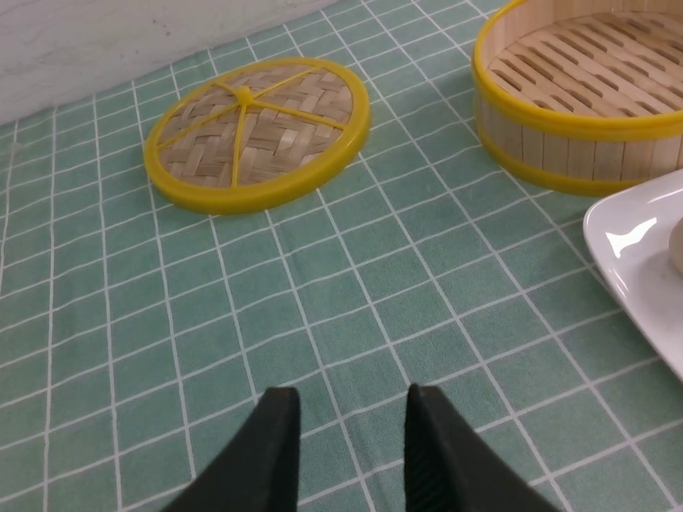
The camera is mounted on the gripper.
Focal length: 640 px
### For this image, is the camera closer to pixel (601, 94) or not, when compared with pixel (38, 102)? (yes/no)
Yes

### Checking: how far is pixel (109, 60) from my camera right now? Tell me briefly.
The z-distance from the camera to pixel (109, 60) is 76.1 centimetres.

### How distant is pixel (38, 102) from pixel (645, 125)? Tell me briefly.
A straight line from pixel (645, 125) to pixel (38, 102) would be 66.0 centimetres long.

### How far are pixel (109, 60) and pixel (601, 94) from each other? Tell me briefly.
Between pixel (109, 60) and pixel (601, 94), the distance is 54.6 centimetres.

